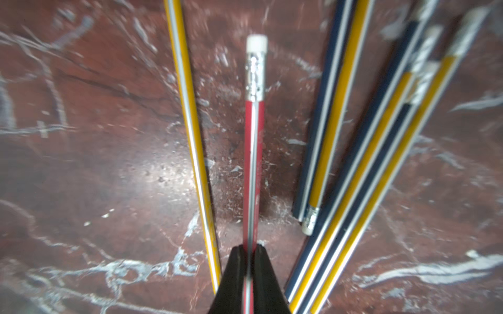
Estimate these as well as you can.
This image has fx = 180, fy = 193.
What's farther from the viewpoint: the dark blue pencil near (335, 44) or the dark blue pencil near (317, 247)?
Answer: The dark blue pencil near (317, 247).
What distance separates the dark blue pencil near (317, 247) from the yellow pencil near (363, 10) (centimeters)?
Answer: 12.6 cm.
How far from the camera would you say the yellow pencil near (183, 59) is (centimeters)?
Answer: 9.0 cm.
